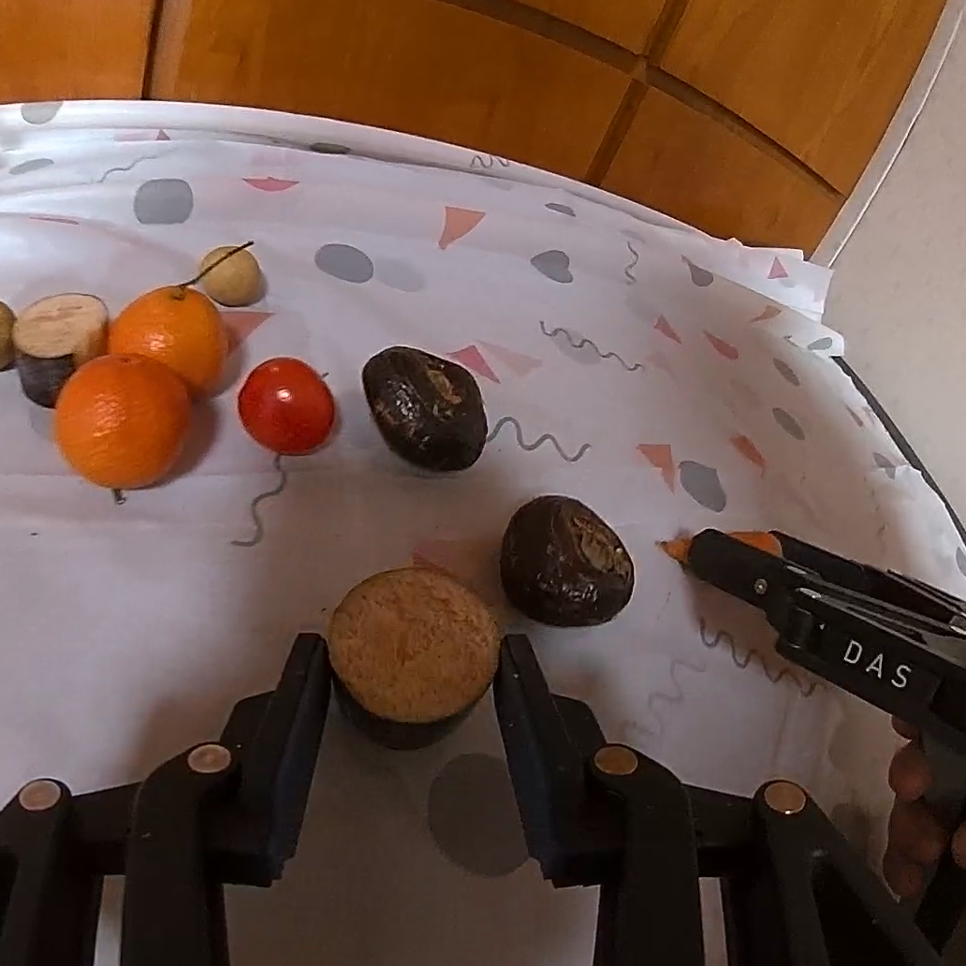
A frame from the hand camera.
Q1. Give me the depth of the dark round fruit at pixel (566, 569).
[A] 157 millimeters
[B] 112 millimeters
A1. [A]

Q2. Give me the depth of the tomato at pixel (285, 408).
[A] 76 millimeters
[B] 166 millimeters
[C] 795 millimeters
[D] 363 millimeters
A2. [B]

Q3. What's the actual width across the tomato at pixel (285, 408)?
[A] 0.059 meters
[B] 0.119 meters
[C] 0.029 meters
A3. [C]

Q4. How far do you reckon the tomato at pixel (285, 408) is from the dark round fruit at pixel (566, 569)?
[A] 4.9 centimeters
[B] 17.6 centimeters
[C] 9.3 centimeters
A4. [C]

